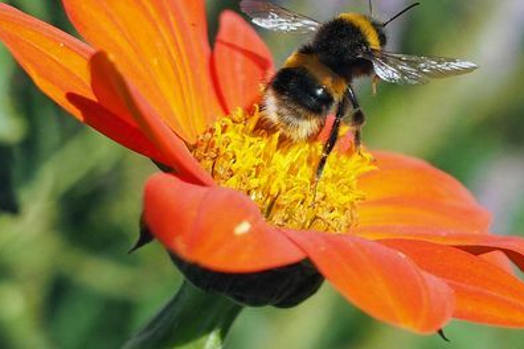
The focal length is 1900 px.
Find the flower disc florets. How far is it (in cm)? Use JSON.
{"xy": [283, 172], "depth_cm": 21.0}
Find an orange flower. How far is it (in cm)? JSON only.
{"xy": [257, 168], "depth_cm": 20.9}
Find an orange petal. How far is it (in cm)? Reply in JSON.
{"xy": [138, 29], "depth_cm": 21.0}
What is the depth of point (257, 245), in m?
0.174
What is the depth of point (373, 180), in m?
0.226
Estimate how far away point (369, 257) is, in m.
0.180
